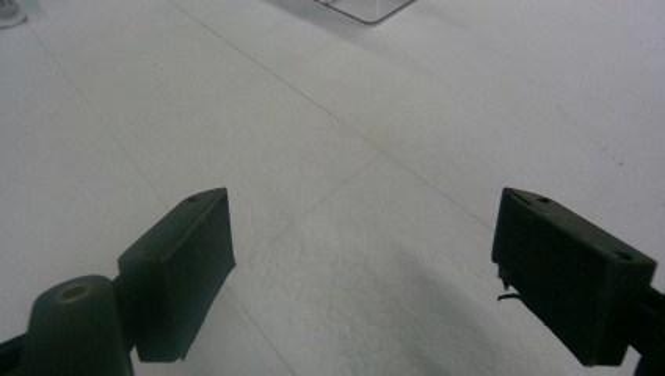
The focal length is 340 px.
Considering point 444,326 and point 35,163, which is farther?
point 35,163

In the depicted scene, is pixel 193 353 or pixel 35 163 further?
pixel 35 163

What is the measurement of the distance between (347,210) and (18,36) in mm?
275

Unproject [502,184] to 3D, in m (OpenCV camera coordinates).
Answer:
(0.078, -0.002, 0.155)

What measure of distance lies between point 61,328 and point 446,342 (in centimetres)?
11.0

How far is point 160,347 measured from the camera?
0.218ft

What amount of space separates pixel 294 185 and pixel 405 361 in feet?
0.280

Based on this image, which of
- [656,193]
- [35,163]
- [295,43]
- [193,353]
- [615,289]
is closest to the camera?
[615,289]

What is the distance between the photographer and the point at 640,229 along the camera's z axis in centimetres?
14.1

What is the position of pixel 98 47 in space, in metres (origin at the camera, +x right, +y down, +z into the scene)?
(-0.160, -0.096, 0.232)

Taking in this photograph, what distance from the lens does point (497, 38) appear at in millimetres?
219

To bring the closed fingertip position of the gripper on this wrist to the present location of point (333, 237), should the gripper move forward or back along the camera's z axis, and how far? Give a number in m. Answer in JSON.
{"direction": "forward", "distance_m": 0.031}

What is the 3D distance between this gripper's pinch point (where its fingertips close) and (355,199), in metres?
0.041

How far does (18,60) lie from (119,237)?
0.583 ft

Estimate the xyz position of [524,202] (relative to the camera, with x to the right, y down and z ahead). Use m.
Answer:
(0.048, 0.004, 0.085)

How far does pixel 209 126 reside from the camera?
0.183 m

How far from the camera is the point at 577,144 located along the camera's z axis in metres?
0.167

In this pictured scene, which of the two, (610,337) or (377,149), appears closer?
(610,337)

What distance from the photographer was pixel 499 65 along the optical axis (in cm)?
20.3

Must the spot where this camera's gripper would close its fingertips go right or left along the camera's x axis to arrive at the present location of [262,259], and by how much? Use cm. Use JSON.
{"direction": "left", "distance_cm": 3.7}

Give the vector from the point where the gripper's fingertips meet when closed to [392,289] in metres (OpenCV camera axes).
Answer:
(0.014, 0.032, 0.018)

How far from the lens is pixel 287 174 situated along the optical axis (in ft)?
0.533

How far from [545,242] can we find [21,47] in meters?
0.325

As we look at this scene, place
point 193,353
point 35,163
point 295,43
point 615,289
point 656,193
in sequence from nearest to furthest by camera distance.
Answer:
point 615,289
point 193,353
point 656,193
point 35,163
point 295,43

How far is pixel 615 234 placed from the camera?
5.51 inches

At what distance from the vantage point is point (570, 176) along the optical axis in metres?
0.157

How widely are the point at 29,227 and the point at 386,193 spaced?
161mm
